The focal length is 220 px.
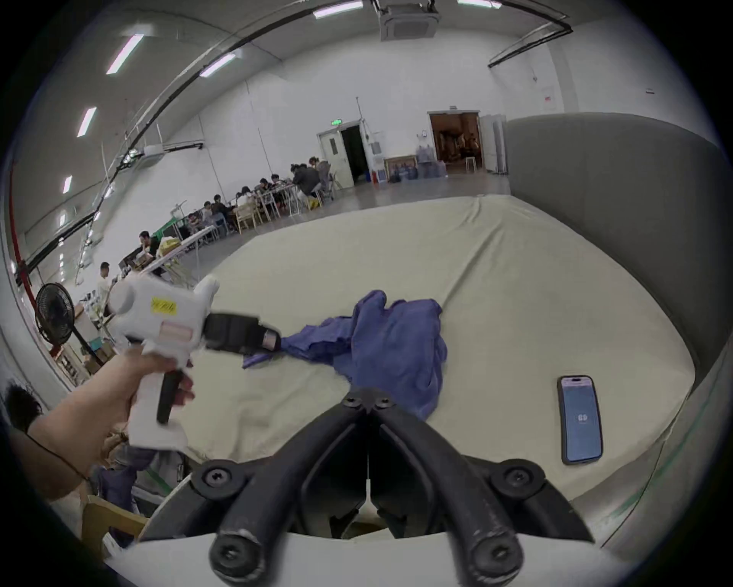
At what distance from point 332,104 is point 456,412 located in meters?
7.415

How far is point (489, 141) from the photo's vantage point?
446.5cm

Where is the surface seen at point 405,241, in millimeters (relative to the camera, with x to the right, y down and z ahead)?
(147, -195, 791)

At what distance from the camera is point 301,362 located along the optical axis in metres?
0.424

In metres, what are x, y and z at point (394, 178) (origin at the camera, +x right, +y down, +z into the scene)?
(0.816, -3.318, 5.650)

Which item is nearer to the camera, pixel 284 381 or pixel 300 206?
pixel 284 381

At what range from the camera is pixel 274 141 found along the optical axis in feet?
17.684

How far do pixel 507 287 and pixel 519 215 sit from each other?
622 mm

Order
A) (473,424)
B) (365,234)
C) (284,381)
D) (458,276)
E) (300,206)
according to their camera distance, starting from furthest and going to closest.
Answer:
(300,206)
(365,234)
(458,276)
(284,381)
(473,424)

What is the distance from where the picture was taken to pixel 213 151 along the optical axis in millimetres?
5312

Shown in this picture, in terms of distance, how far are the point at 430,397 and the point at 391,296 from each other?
288 mm

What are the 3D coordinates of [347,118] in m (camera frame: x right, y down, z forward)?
(-0.573, -5.191, 5.046)

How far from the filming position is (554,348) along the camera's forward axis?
0.978ft

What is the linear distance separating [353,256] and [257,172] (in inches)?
290.95

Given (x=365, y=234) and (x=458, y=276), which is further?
(x=365, y=234)

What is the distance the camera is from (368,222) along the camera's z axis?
1.099 m

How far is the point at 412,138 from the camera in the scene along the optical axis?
532.4 centimetres

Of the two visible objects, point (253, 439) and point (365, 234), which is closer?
point (253, 439)

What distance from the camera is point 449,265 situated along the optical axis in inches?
23.53

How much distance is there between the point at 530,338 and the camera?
1.104 feet

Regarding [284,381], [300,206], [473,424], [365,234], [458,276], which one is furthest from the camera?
[300,206]

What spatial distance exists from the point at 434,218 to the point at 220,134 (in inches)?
331.75

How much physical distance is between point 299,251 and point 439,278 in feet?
2.220
